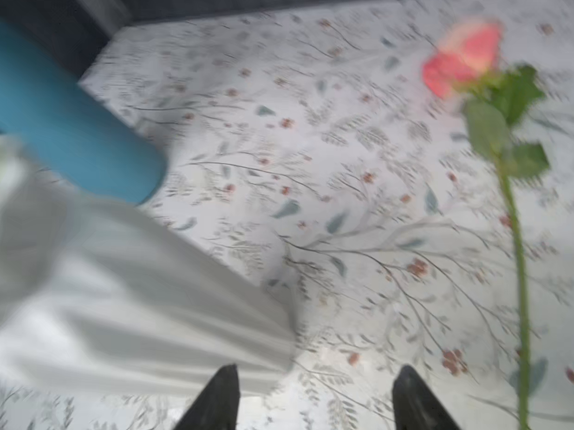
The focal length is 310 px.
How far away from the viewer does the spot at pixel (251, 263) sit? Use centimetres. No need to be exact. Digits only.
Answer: 34
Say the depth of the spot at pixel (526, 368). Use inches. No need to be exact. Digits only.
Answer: 8
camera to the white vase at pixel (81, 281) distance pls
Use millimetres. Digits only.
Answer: 118
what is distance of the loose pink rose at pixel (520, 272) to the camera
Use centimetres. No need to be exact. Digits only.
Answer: 24
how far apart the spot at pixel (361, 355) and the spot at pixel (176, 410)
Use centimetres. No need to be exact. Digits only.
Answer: 18
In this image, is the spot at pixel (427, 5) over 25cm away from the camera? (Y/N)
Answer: Y.
